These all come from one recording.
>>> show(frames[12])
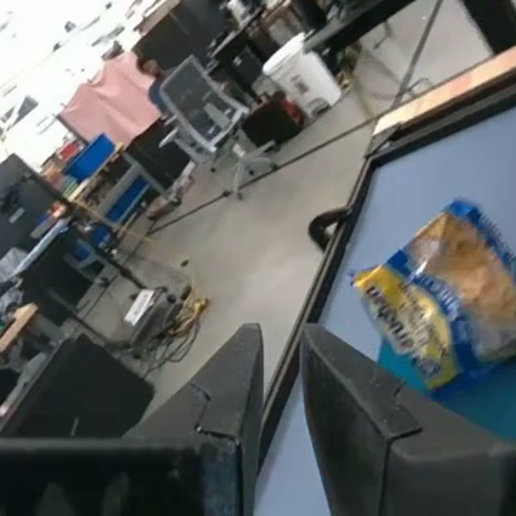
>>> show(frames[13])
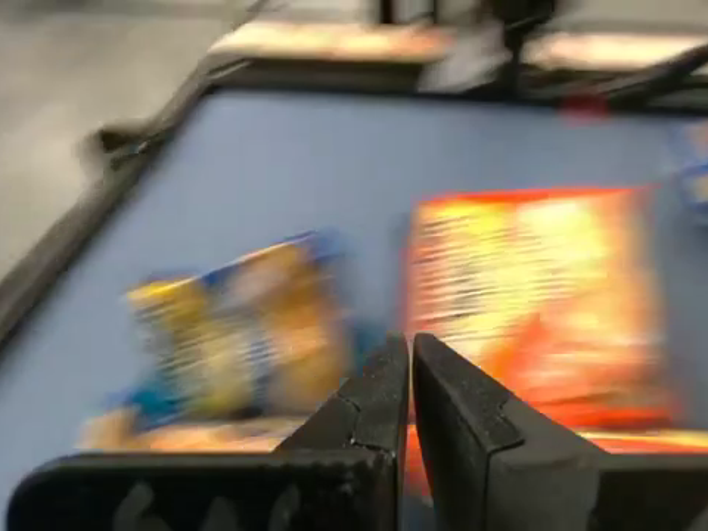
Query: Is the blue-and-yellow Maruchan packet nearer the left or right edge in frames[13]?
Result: left
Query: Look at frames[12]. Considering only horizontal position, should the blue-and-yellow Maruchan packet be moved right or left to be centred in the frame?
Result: left
